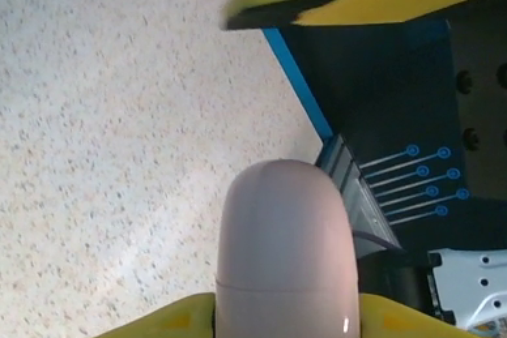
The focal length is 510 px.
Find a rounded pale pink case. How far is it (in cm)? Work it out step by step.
Position in the image: (286, 309)
Endpoints: (216, 305), (358, 305)
Size in the image = 358 - 216 = 142 px
Physical size ≈ 1.9 cm
Distance = focal length · physical size / size in the image = 510 · 1.9 / 142 = 6.8 cm
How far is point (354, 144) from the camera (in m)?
0.748
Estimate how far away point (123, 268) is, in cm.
34.6
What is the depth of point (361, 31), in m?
0.668
